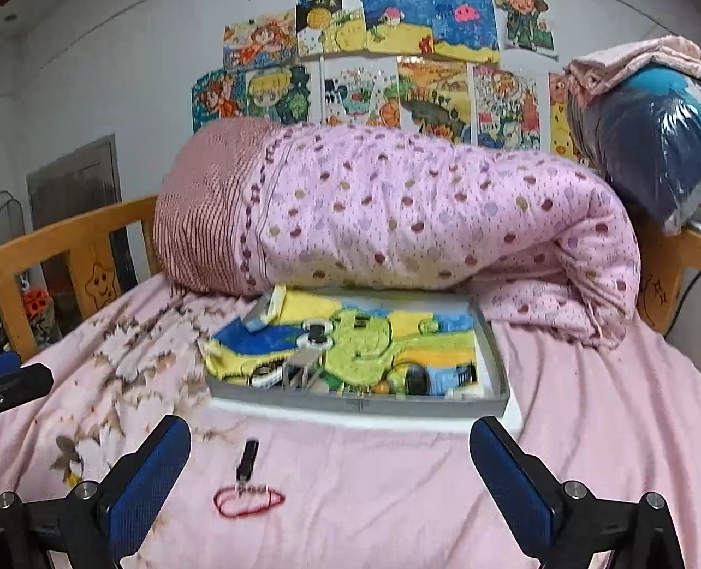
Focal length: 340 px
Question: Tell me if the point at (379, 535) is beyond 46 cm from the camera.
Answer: No

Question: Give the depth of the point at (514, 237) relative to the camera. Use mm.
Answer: Approx. 439 mm

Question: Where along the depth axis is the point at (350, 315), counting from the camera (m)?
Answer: Approx. 0.540 m

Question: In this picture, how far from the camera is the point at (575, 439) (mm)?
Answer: Approx. 257 mm

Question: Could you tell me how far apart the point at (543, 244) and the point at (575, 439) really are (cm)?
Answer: Approx. 33.5 cm

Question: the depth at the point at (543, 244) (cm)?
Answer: Approx. 49.3 cm

